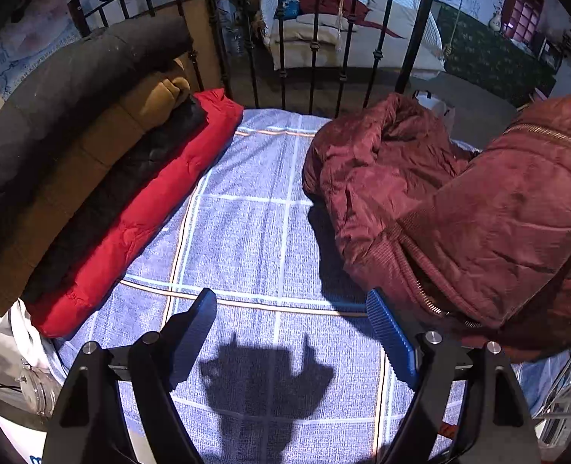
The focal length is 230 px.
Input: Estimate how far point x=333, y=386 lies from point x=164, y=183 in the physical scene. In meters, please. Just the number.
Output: 0.367
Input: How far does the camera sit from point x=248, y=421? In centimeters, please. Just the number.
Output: 22.1
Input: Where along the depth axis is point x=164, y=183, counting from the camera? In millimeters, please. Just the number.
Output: 314
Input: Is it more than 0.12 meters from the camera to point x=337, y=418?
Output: yes
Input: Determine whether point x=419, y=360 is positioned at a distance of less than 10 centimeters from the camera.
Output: yes
